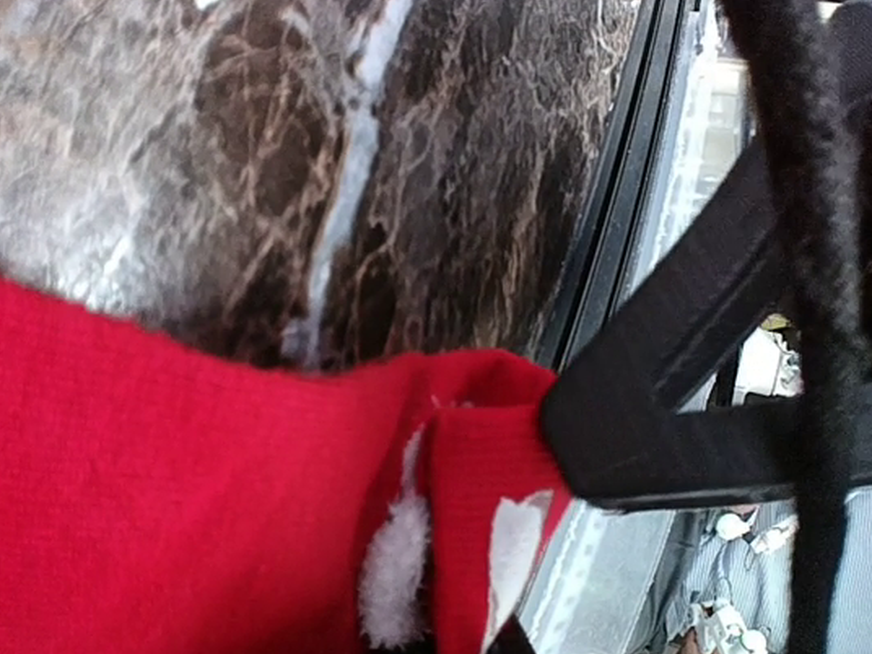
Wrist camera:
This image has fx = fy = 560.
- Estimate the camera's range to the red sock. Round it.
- about 4 centimeters
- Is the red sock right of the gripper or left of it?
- left
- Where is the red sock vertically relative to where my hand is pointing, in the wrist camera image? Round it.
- up: 5 centimeters
